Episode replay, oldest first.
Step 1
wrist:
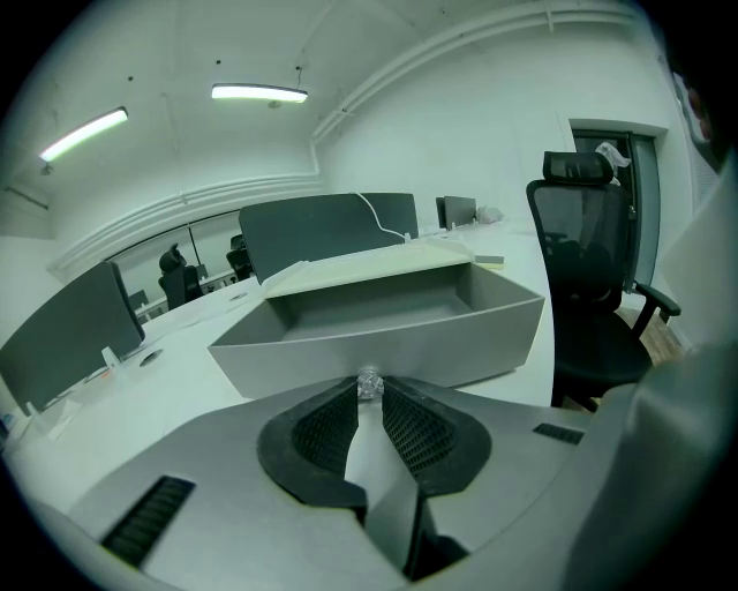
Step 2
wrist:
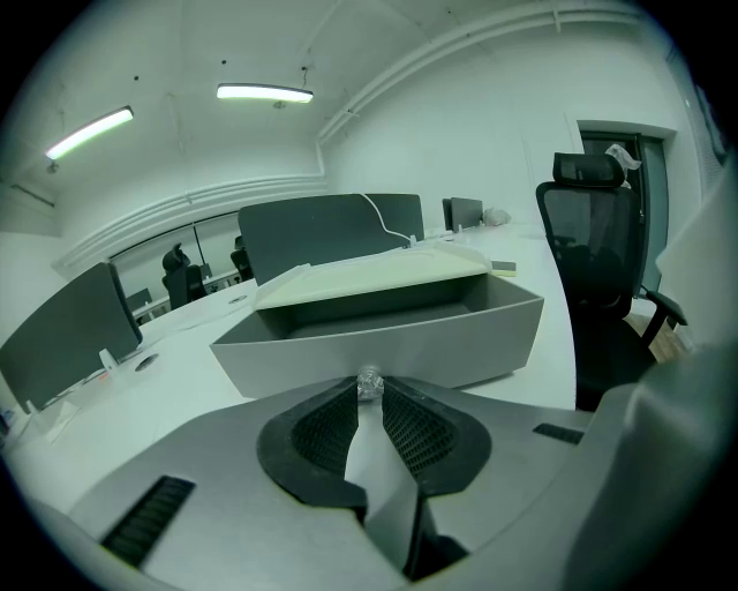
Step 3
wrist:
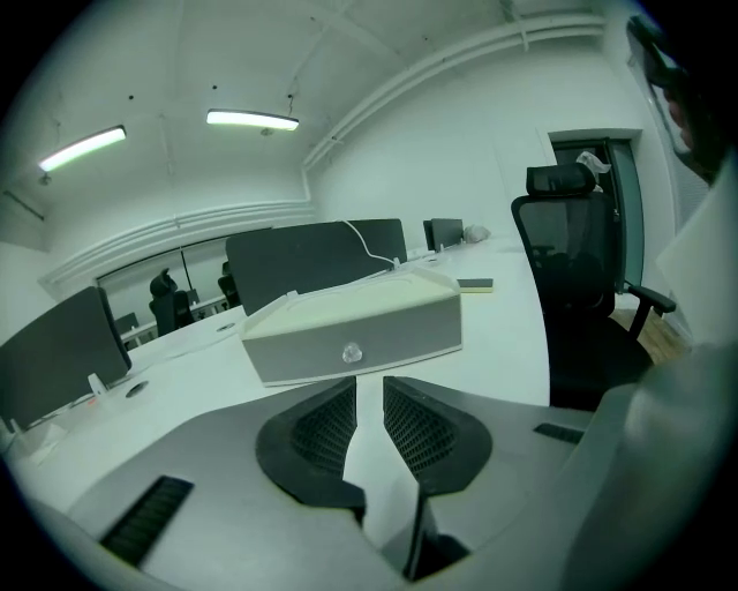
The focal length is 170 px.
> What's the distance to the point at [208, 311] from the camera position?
Around 2.05 m
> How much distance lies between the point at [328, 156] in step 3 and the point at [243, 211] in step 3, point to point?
Around 1.92 m
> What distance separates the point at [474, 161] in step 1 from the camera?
Around 1.52 m
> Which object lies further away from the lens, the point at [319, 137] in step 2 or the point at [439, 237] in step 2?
The point at [319, 137] in step 2
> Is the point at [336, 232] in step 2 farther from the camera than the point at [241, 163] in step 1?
No
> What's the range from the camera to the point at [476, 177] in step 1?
Around 1.59 m
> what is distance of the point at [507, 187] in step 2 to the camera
Around 1.39 m
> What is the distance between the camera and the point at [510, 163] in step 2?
Around 1.27 m
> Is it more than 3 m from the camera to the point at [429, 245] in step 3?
No
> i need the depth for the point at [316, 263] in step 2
Around 0.54 m
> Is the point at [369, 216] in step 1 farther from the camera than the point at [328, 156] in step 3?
No
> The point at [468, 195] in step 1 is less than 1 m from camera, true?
No
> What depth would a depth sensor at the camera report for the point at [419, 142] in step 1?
Around 1.83 m
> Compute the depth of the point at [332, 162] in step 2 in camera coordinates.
Around 3.07 m
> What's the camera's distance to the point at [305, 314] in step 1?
Around 0.24 m
